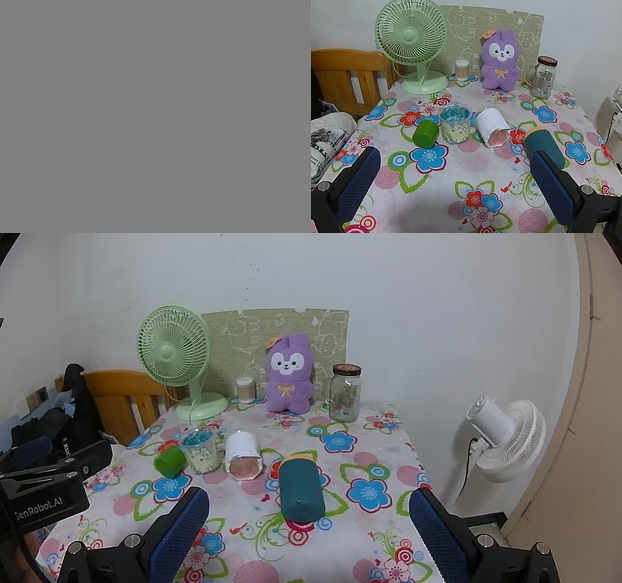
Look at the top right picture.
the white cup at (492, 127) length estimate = 9 cm
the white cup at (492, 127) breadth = 7 cm
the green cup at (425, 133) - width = 5 cm
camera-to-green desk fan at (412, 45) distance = 49 cm
